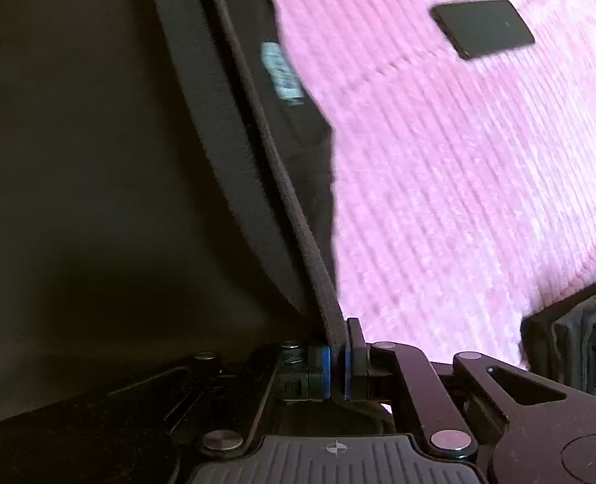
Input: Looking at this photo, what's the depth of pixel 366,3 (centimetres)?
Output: ~24.6 centimetres
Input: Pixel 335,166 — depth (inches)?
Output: ~8.7 inches
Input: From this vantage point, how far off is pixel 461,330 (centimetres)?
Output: ~23.0 centimetres
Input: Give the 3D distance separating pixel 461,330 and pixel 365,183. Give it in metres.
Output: ~0.116 metres
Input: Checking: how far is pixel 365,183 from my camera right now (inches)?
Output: ~8.9 inches
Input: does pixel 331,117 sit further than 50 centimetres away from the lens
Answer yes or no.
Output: no
